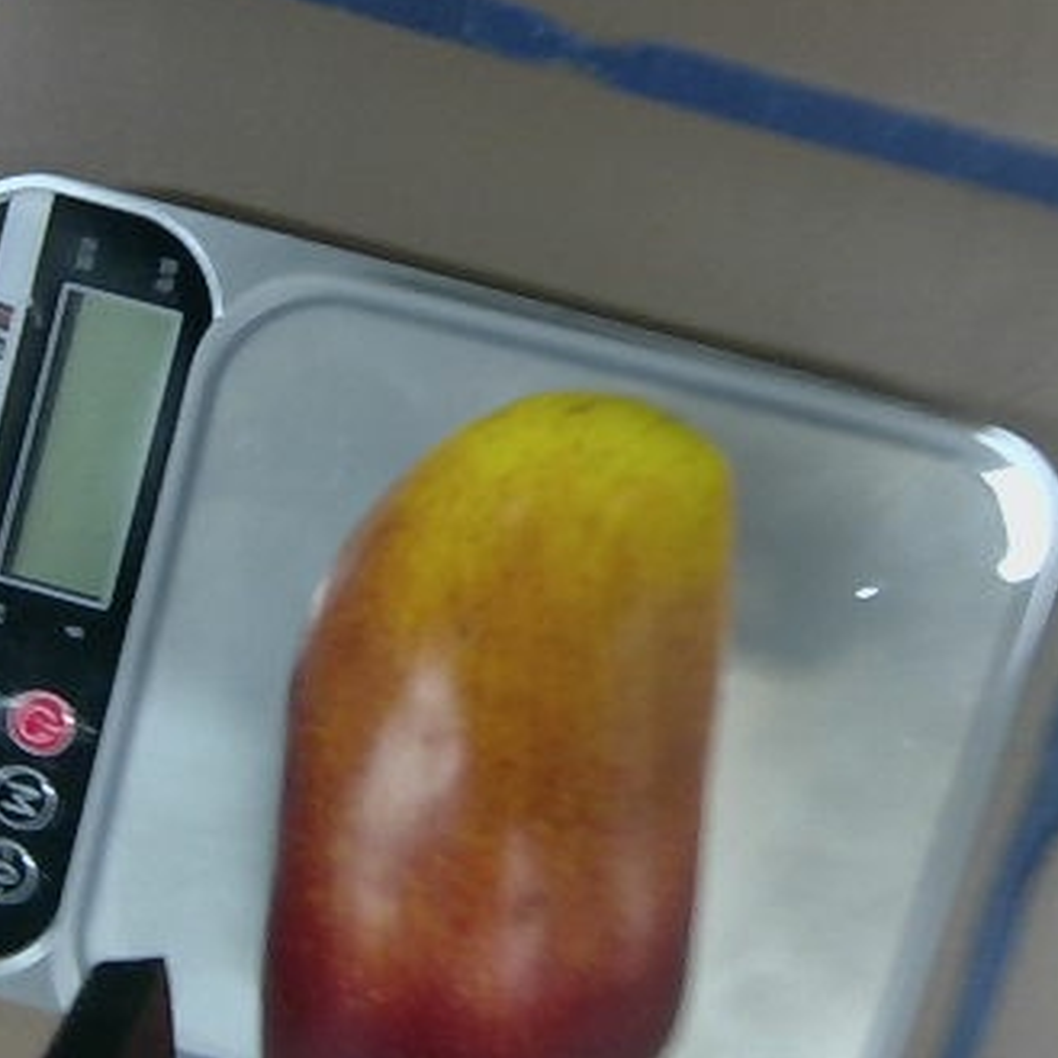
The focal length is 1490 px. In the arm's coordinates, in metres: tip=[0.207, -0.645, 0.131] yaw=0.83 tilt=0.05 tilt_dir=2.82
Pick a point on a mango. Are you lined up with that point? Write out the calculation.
Mango: pixel (509, 660)
Going straight down, the gripper lands at: (602, 863)
Offset right in the picture ≈ -0.012 m
Offset up in the picture ≈ 0.028 m
Picture right, in the arm's axes = (cos(yaw), sin(yaw)) = (cos(0.83), sin(0.83)) = (0.675, 0.738)
Picture up, in the arm's axes = (-sin(yaw), cos(yaw)) = (-0.738, 0.675)
Move = offset right · picture right + offset up · picture up = -0.012 · (0.675, 0.738) + 0.028 · (-0.738, 0.675) = (-0.029, 0.010) m
Target = tip + move = (0.207, -0.645) + (-0.029, 0.010) = (0.178, -0.635) m
Distance to move = √((-0.029)² + 0.010²) = 0.031 m
Lined up (within 0.02 m)? 0.031 ≥ 0.02, so no
